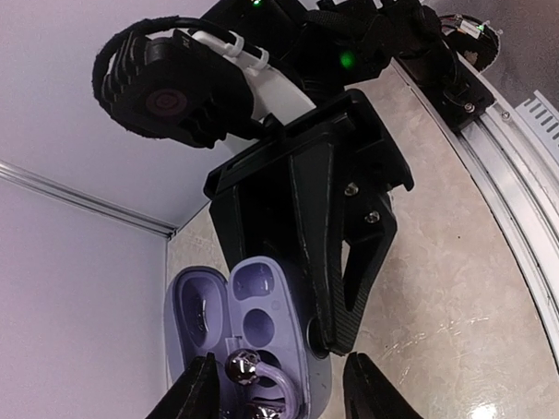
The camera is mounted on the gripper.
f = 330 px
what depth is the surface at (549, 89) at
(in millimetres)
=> Relative to the camera, the surface at (549, 89) sits at a depth of 257 millimetres.
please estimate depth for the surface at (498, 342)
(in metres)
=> The camera sees the surface at (498, 342) at a depth of 0.240 metres.
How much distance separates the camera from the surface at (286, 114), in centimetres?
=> Relative to the camera, the surface at (286, 114) sits at a depth of 14.9 centimetres.
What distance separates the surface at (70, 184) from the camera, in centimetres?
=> From the lens, the surface at (70, 184) is about 72.0 centimetres away.
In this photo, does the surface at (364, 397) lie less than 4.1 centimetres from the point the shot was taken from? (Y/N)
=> N
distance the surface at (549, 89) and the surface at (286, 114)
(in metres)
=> Going straight from the surface at (549, 89) to the surface at (286, 114) covers 0.328 metres.
